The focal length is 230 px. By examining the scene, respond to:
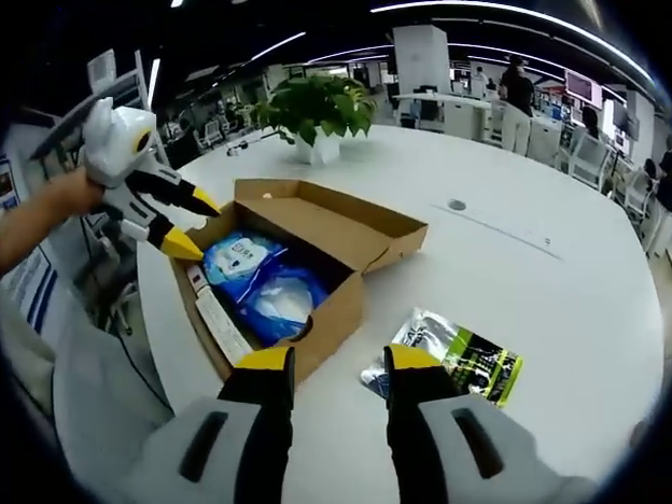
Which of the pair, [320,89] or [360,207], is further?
[320,89]

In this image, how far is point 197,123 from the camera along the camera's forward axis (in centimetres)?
441.6

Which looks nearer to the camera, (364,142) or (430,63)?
(364,142)

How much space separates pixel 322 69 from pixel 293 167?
6164mm

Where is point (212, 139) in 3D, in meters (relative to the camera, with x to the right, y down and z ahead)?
(-2.937, -2.658, 4.337)

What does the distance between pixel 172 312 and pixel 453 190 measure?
63.1cm

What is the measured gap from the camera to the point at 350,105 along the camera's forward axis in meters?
0.511

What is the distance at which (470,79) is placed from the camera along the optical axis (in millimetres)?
3214

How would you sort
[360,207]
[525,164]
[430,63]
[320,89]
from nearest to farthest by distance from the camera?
1. [360,207]
2. [320,89]
3. [525,164]
4. [430,63]

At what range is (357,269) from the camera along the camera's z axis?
0.211m

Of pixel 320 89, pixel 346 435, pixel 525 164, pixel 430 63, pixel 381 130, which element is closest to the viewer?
pixel 346 435

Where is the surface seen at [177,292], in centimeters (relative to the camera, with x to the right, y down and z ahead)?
(-30.2, 7.8, 35.1)

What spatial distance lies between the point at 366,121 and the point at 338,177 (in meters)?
0.192

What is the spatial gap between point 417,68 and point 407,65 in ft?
0.803

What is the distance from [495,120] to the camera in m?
1.868

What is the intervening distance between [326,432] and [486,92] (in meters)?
5.572

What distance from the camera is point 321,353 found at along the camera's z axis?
0.720 feet

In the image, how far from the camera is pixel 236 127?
4564 mm

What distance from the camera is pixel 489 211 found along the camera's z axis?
385 millimetres

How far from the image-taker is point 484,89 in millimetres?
3099

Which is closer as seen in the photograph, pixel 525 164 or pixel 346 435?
pixel 346 435

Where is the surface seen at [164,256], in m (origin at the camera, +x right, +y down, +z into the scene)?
(-0.429, 0.014, 0.450)

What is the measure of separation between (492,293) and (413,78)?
554.5 centimetres
